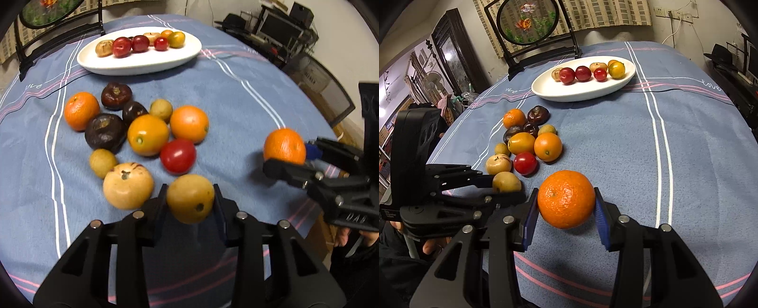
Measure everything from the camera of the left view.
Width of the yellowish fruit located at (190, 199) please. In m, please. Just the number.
0.036
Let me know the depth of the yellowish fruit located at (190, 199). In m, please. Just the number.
0.094
